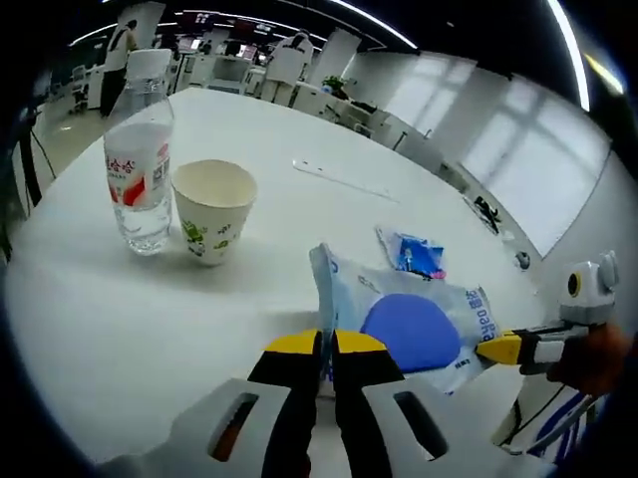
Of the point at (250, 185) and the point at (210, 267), the point at (210, 267) is lower.
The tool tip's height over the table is 7 centimetres.
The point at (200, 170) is 8 centimetres above the table.
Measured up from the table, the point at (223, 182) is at 7 centimetres.
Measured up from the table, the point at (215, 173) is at 7 centimetres.
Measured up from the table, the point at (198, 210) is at 7 centimetres.
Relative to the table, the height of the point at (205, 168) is 8 centimetres.
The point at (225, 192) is 6 centimetres above the table.
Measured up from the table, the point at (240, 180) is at 8 centimetres.
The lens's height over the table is 18 centimetres.
